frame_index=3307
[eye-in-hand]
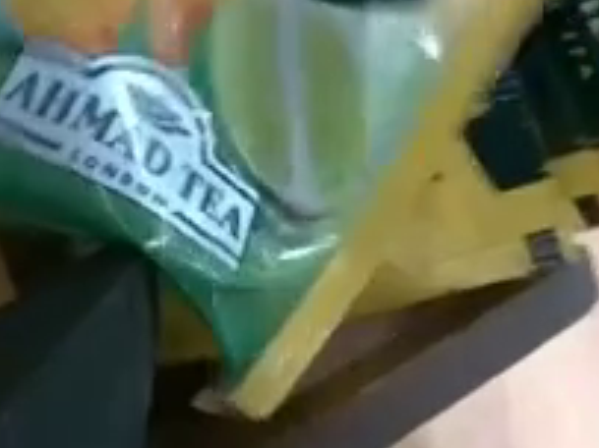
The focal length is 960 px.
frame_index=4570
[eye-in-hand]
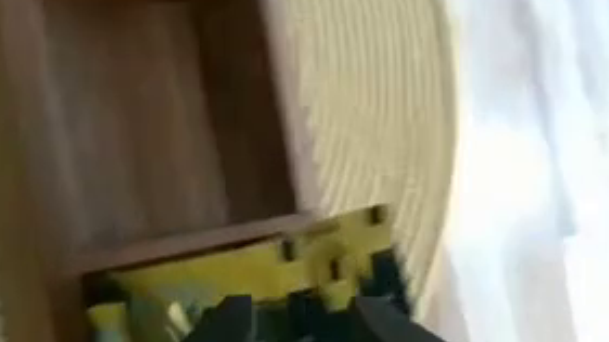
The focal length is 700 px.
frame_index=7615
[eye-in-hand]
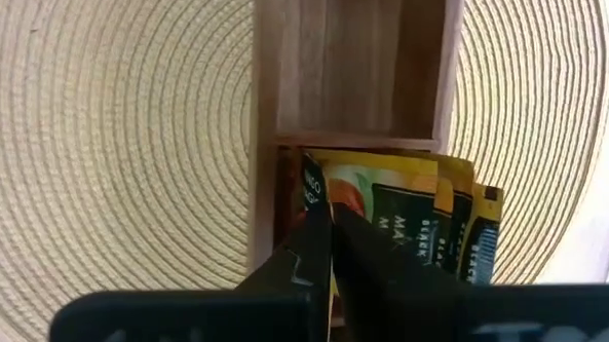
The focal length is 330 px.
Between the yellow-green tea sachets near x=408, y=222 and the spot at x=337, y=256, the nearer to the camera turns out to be the spot at x=337, y=256.
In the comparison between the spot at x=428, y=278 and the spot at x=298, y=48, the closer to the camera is the spot at x=428, y=278.
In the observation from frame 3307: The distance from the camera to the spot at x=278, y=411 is 120 millimetres.
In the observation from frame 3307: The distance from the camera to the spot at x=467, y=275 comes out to 128 millimetres.
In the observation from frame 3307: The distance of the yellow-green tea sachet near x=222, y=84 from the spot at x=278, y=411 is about 42 millimetres.
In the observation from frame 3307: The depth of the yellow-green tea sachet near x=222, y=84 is 101 millimetres.
